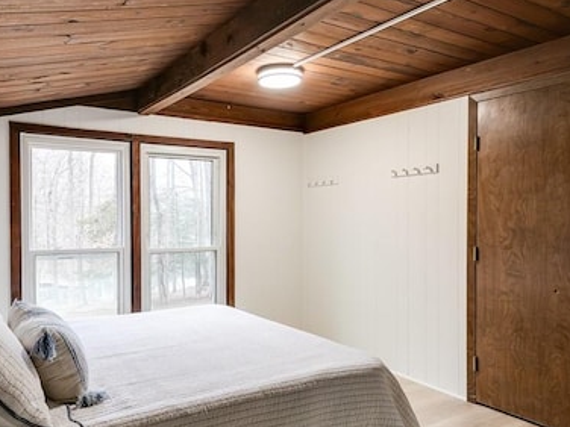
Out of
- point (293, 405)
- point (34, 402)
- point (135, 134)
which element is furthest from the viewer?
point (135, 134)

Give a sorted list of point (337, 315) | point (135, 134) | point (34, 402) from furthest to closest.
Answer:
point (337, 315) > point (135, 134) > point (34, 402)

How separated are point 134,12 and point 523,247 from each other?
2768 mm

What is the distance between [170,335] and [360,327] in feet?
7.41

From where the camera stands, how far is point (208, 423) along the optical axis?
1.67 metres

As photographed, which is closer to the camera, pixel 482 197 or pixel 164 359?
pixel 164 359

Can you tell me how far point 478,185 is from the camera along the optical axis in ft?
11.8

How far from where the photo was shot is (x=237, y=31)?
238 cm

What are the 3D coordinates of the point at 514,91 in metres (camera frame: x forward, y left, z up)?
(3.39, -1.47, 0.79)

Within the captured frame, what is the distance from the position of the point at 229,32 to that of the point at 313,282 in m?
3.06

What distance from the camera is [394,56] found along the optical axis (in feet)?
11.1

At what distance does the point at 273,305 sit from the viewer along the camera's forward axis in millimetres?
4857

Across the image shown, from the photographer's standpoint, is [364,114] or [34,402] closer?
[34,402]

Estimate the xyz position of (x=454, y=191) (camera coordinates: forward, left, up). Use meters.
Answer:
(3.74, -1.21, 0.16)

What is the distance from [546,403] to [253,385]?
2288 millimetres

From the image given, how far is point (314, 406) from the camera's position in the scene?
1.95 m

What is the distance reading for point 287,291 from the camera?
497 cm

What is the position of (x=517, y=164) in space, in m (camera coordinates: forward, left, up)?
(3.38, -1.49, 0.32)

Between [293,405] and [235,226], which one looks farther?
[235,226]

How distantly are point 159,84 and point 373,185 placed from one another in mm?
2021

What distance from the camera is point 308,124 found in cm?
503

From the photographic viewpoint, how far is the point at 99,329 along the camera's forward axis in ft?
8.98

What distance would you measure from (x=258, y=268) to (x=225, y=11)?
2889 millimetres
